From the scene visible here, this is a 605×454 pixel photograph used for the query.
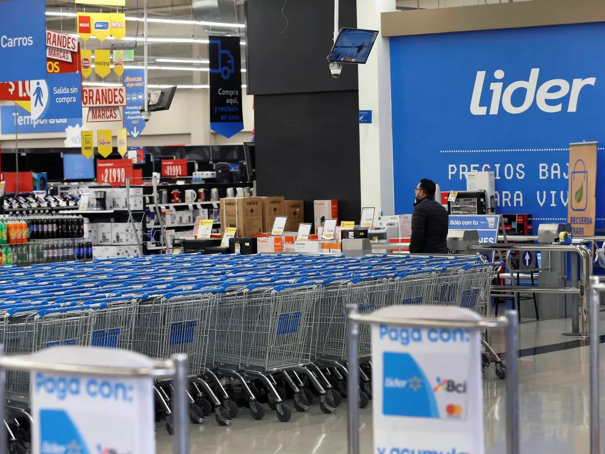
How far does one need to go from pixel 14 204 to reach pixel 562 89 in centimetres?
870

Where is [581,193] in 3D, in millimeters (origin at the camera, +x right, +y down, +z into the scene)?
(3527, -429, 11918)

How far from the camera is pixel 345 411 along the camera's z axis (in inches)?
263

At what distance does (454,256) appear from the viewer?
8599 millimetres

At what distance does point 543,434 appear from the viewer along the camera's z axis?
603cm

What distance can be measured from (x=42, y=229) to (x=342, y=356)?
769 cm

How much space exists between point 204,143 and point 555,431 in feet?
91.1

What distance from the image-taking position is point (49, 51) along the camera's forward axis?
11.4 m

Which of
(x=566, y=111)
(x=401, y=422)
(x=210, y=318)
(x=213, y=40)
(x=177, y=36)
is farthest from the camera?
(x=177, y=36)

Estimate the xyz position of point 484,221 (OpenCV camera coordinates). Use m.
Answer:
(2.06, -0.07, 10.63)

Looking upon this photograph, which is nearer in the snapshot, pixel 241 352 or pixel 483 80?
pixel 241 352

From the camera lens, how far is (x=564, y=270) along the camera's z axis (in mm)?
10863

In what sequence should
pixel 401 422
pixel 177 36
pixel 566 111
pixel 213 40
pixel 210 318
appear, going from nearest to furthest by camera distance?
1. pixel 401 422
2. pixel 210 318
3. pixel 566 111
4. pixel 213 40
5. pixel 177 36

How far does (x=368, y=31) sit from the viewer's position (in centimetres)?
1157

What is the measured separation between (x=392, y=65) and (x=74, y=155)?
17.5 meters

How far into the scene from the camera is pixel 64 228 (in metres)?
13.8

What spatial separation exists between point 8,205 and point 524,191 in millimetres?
8156

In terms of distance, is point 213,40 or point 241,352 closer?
point 241,352

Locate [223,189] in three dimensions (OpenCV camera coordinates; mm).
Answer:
(-1497, -719, 17885)

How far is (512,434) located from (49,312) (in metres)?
3.26

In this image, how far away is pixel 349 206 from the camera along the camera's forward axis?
13.8 metres

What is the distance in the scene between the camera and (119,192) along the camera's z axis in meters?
15.1

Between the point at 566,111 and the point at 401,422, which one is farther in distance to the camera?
the point at 566,111
